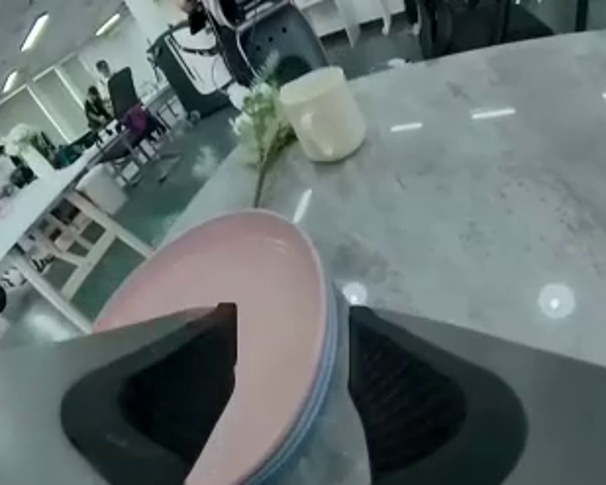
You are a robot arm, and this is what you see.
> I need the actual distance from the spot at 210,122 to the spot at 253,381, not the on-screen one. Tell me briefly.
About 126.0in, straight-line.
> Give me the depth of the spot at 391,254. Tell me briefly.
Depth: 10.0in.
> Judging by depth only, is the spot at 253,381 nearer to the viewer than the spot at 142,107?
yes
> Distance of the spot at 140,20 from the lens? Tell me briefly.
103.6in.
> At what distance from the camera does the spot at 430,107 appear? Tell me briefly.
Close to 13.6in.
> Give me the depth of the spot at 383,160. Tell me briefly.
Maybe 12.7in.
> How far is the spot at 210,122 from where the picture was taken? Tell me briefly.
Roughly 115.7in.
